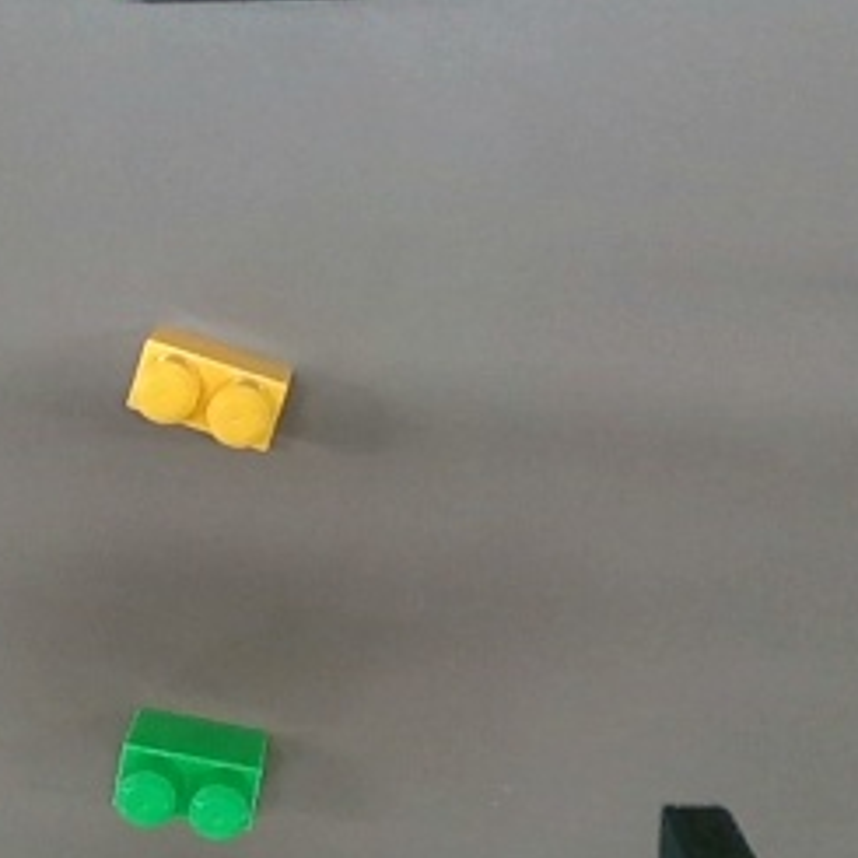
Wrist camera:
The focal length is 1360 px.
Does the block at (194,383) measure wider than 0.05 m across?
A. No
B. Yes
A. No
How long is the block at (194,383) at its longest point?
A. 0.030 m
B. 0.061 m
B. 0.061 m
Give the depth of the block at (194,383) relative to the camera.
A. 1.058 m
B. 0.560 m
B. 0.560 m
